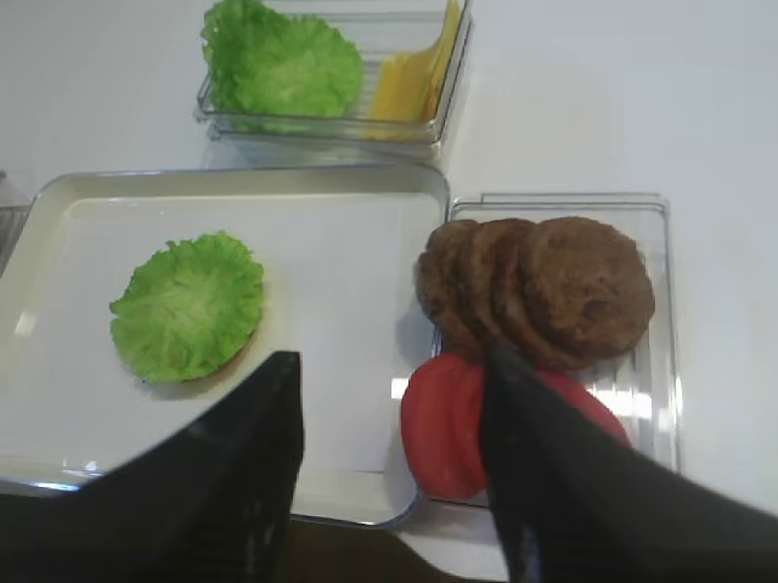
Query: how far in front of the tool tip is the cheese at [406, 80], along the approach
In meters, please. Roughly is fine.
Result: 0.38m
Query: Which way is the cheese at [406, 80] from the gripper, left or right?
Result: right
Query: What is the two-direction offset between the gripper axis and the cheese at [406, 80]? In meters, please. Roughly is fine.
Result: 0.01m to the right and 0.04m up
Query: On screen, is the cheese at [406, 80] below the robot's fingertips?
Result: no
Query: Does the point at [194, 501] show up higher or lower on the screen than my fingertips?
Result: lower
